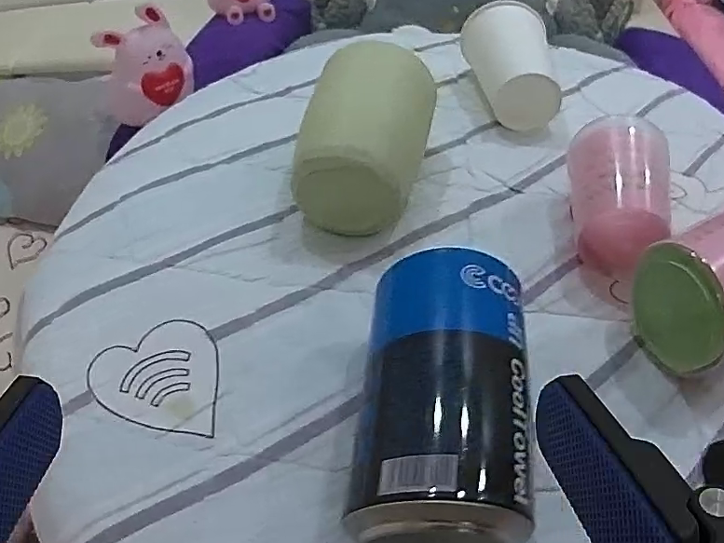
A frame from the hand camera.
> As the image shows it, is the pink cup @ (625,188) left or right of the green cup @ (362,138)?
Right
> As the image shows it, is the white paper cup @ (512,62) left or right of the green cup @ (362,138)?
Right
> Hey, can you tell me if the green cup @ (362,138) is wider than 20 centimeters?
No
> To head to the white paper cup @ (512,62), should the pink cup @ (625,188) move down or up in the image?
Up
